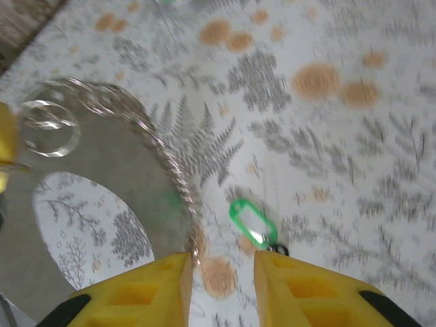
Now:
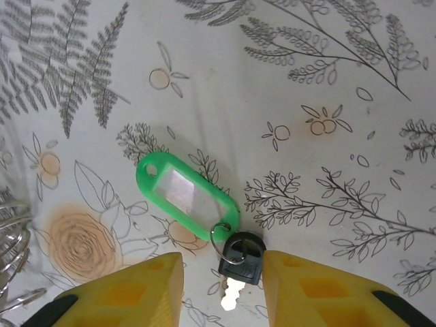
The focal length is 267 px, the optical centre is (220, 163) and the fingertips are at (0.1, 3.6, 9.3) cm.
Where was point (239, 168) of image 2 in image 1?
[280, 211]
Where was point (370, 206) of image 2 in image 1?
[344, 238]
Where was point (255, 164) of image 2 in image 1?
[287, 210]
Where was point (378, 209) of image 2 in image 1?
[347, 240]
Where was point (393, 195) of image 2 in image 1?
[354, 234]
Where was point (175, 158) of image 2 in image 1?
[250, 203]
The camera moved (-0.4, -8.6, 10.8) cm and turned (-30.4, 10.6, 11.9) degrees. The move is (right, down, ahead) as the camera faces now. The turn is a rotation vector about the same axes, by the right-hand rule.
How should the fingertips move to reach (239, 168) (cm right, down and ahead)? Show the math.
Same point in image 1: (280, 211)
Lens distortion: small
With the camera's turn undone = (280, 211) rotated by (30.4, -10.6, -11.9) degrees = (224, 57)
Parallax in y = 57 − 168 = -111 px
Pixels from centre = 57 − 163 = -106 px
Depth = (focal length × move down − pixels from centre × move ahead) ÷ parallax = (267 × (-8.6) − (-106) × 10.8) ÷ (-111) = (-2296.2 − (-1144.8)) ÷ (-111) = -1151.4 ÷ (-111) = 10.4 cm
Right of the camera = (x − centre x) × depth ÷ focal length = (239 − 220) × 10.4 ÷ 267 = 0.7 cm
Down from the camera = (y − centre y) × depth ÷ focal length = (168 − 163) × 10.4 ÷ 267 = 0.2 cm
Offset = (right, down, depth) − fingertips = (0.7, 0.2, 10.4) − (0.1, 3.6, 9.3) = (0.6, -3.4, 1.1) cm
Would the fingertips close on that exact spot? no
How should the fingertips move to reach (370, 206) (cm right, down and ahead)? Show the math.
Same point in image 1: (344, 238)
Lens distortion: small
With the camera's turn undone = (344, 238) rotated by (30.4, -10.6, -11.9) degrees = (286, 72)
Parallax in y = 72 − 206 = -134 px
Pixels from centre = 72 − 163 = -91 px
Depth = (focal length × move down − pixels from centre × move ahead) ÷ parallax = (267 × (-8.6) − (-91) × 10.8) ÷ (-134) = (-2296.2 − (-982.8)) ÷ (-134) = -1313.4 ÷ (-134) = 9.8 cm
Right of the camera = (x − centre x) × depth ÷ focal length = (370 − 220) × 9.8 ÷ 267 = 5.5 cm
Down from the camera = (y − centre y) × depth ÷ focal length = (206 − 163) × 9.8 ÷ 267 = 1.6 cm
Offset = (right, down, depth) − fingertips = (5.5, 1.6, 9.8) − (0.1, 3.6, 9.3) = (5.4, -2.0, 0.5) cm
Would the fingertips close on that exact spot? no
